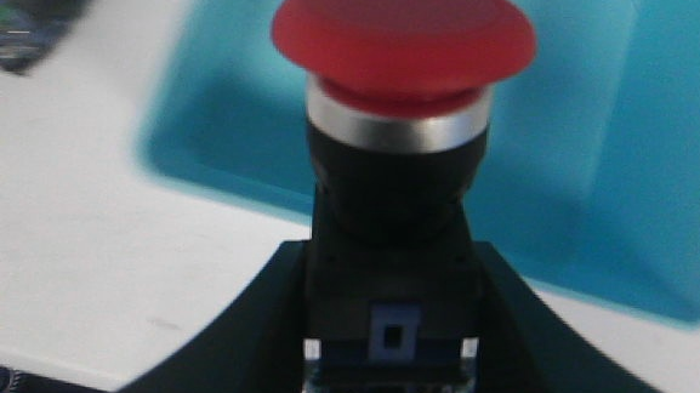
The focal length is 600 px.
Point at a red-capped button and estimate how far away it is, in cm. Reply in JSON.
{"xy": [394, 39], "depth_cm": 8.0}
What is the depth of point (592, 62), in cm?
34.9
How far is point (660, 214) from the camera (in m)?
0.28
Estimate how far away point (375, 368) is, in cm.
10.4
